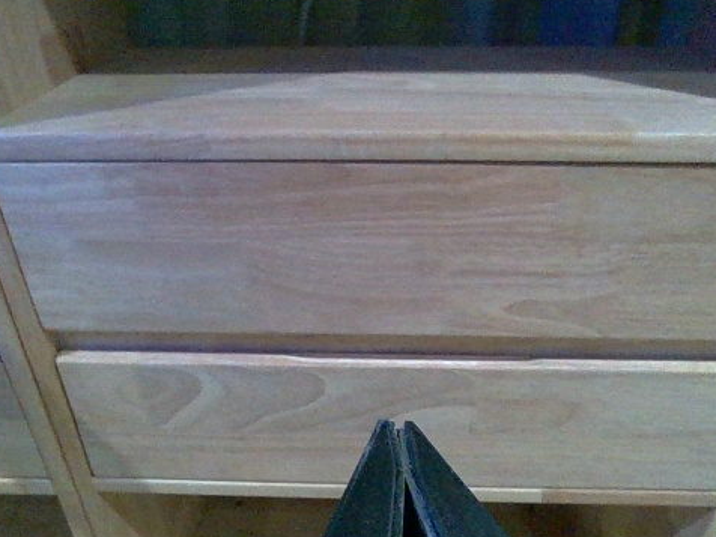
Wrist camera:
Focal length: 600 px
Input: Point (683,104) — depth?
Output: ~0.429 meters
Input: I want to know how far the drawer fronts located at (403,259) is from the camera.
Output: ~0.405 meters
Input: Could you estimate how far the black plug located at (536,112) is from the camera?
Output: Not in view
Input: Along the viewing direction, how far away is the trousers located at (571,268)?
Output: No trousers in view
